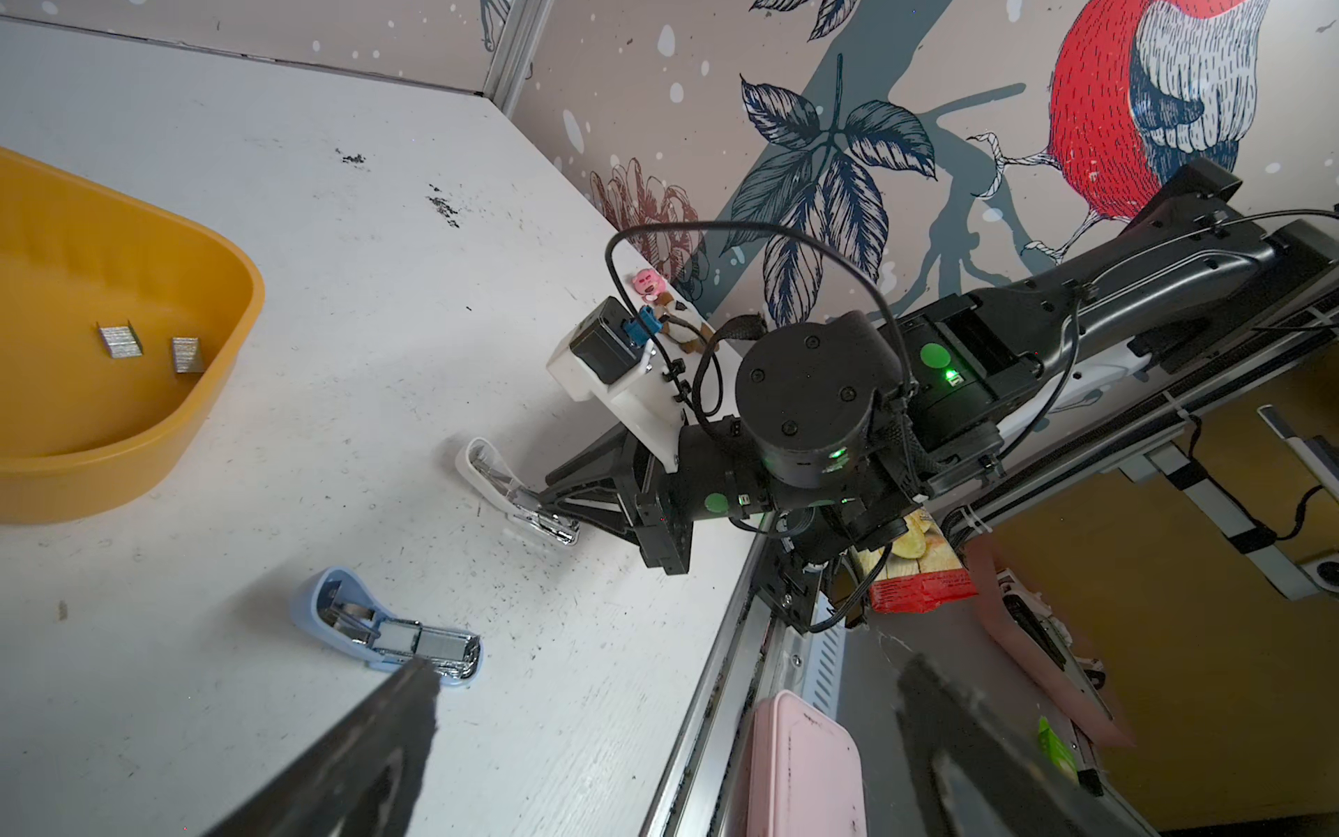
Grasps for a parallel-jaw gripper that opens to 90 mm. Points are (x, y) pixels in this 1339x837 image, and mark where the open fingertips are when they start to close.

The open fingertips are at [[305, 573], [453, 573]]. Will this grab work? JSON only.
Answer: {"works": false, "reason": "slips"}

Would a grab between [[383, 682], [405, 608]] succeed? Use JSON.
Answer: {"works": true}

